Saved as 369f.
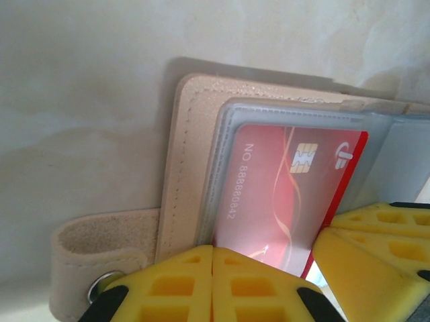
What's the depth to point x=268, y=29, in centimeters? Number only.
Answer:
7.2
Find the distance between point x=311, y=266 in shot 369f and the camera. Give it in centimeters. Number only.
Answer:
12.3
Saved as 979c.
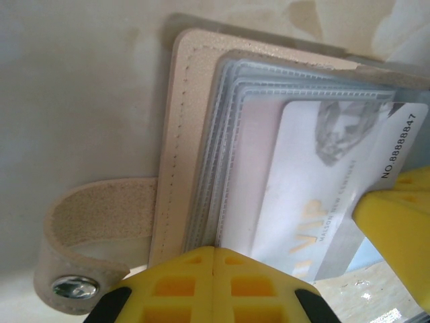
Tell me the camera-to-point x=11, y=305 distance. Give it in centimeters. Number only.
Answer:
8.0
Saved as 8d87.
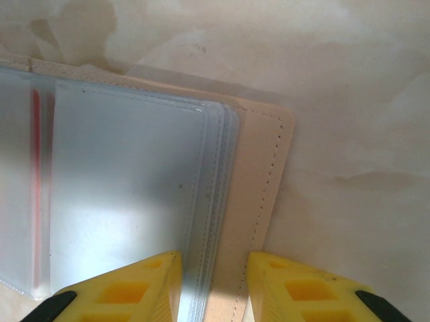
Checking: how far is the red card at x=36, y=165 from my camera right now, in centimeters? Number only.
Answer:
10.3
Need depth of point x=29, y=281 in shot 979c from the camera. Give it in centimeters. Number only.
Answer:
7.9
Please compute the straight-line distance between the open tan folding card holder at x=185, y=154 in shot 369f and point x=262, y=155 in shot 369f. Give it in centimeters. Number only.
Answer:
2.5
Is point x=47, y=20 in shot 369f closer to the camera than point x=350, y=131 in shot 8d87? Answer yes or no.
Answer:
Yes
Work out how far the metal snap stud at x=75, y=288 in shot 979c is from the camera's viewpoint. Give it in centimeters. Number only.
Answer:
6.2
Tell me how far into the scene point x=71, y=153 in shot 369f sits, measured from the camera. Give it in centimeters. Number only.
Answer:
6.3
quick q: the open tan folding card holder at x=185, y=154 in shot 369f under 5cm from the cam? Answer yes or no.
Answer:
No
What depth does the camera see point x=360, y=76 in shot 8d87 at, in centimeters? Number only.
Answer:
7.2
